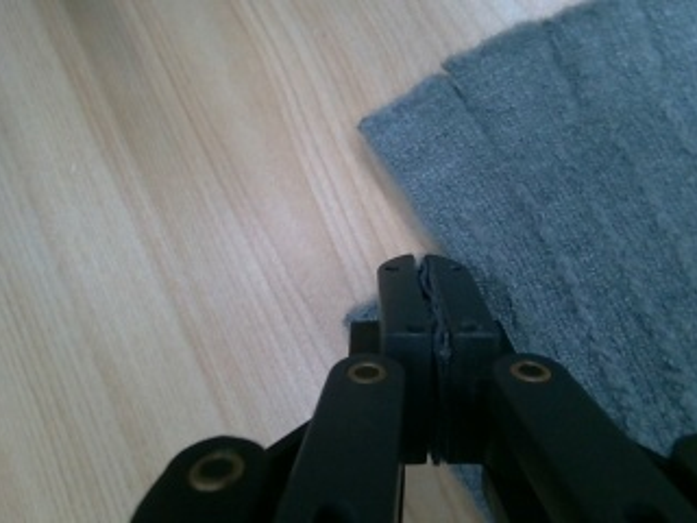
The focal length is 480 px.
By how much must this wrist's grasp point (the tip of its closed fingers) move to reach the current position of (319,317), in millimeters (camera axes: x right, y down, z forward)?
(-23, 7, 8)

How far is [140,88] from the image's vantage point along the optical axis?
13.9cm

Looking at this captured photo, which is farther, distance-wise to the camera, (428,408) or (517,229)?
(517,229)

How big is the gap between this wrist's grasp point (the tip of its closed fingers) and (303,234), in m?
0.032

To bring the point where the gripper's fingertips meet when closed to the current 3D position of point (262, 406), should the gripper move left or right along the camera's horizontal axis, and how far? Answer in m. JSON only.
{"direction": "left", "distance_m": 0.037}

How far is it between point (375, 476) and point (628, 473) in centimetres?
2.7

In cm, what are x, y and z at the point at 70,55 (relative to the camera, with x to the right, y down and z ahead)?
(-8.2, -6.1, 14.5)

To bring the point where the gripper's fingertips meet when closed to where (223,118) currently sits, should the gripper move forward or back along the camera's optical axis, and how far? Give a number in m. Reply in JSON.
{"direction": "forward", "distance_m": 0.020}

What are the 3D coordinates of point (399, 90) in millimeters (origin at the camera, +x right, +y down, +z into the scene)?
(13, -44, 121)

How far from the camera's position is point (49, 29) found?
14.8 cm

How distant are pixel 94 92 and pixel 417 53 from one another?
0.094 metres

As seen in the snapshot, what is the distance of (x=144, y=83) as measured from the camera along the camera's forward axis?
0.139 m

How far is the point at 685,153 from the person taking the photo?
0.104 metres

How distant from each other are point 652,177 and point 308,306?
8.7 cm

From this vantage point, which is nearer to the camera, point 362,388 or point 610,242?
point 362,388

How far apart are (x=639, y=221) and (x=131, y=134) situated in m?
0.135

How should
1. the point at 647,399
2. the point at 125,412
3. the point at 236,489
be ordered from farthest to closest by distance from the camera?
1. the point at 125,412
2. the point at 647,399
3. the point at 236,489

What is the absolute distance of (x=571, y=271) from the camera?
10.7 cm

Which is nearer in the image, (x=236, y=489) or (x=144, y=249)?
(x=236, y=489)

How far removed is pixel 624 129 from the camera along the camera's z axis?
107 mm

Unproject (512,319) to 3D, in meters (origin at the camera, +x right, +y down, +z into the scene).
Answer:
(0.035, 0.012, 0.098)

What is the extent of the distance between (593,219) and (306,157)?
0.073 metres

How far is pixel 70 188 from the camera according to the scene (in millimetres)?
140

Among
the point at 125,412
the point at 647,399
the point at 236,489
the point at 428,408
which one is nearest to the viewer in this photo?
the point at 236,489

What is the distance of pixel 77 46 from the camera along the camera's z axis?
0.477 ft

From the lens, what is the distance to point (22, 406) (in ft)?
0.446

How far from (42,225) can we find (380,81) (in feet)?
0.342
